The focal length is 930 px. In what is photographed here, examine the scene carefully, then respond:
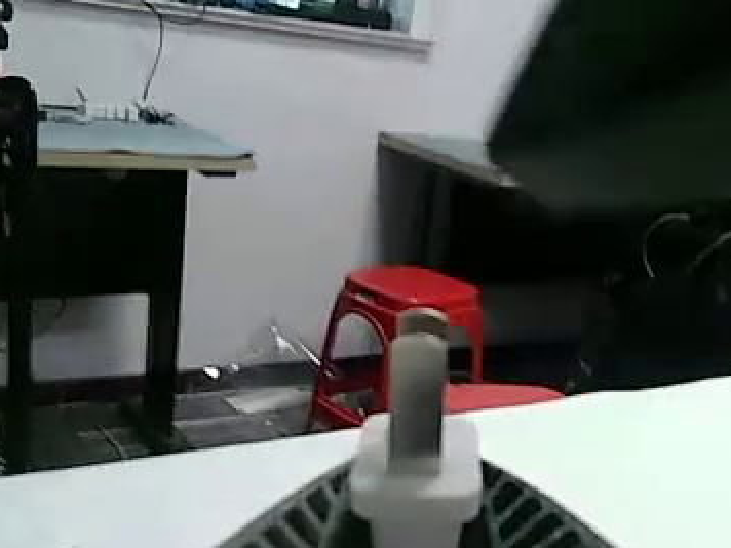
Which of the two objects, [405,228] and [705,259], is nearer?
[705,259]

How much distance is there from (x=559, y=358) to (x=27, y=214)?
178.8cm

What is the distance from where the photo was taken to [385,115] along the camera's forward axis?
2458 millimetres

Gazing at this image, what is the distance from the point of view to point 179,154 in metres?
1.668

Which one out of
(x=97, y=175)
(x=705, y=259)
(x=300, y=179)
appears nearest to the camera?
(x=97, y=175)

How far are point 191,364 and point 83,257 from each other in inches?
23.26

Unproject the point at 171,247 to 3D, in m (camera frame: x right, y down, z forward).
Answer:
(-0.392, -0.054, 1.932)

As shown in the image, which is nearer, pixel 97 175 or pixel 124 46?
pixel 97 175

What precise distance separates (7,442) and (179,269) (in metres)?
0.616

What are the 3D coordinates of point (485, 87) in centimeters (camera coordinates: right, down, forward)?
(33.6, -52.3, 257.9)

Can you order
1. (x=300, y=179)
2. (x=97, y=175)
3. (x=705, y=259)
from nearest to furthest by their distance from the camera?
(x=97, y=175), (x=705, y=259), (x=300, y=179)

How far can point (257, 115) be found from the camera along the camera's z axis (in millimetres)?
2293

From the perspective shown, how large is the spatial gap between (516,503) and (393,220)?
7.986 ft

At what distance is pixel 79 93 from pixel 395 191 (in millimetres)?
835

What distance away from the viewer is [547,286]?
260.6cm

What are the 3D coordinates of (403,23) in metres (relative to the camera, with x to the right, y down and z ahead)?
(0.102, -0.663, 2.468)

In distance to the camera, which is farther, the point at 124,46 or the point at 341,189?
the point at 341,189

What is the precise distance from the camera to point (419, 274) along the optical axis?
2.237 metres

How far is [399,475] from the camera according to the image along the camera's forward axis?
0.114 m

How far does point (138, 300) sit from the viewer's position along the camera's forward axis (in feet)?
7.138

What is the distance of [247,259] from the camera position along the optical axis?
2.369 m

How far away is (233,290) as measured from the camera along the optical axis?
7.784 ft

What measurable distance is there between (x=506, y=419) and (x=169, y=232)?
1.419 metres
